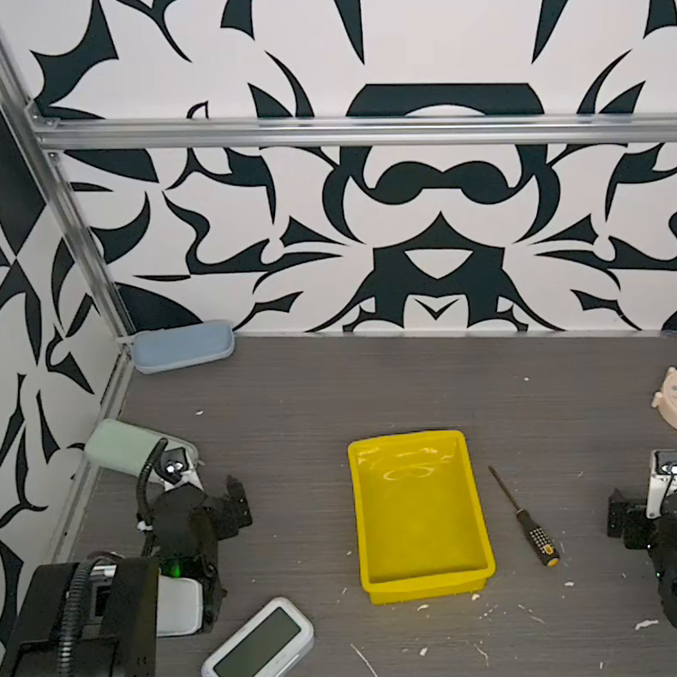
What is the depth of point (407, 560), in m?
0.943
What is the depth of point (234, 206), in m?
1.067
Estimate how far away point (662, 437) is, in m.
1.097
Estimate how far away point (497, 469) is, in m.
1.043
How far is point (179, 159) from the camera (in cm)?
100.7
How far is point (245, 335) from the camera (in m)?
1.252
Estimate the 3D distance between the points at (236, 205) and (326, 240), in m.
0.157
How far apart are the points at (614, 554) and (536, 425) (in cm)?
26.8
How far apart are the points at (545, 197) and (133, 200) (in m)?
0.671
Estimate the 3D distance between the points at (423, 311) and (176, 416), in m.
0.497
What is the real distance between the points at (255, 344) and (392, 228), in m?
0.354
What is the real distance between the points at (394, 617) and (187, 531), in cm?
32.3
